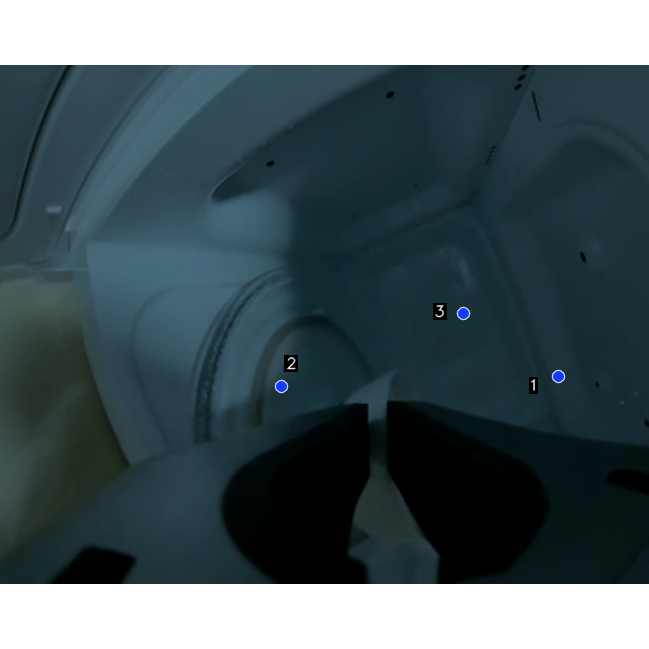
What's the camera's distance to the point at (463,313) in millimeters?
235 mm
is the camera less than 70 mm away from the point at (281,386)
no
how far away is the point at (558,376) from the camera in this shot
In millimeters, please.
175 mm
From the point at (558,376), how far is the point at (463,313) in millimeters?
114 mm
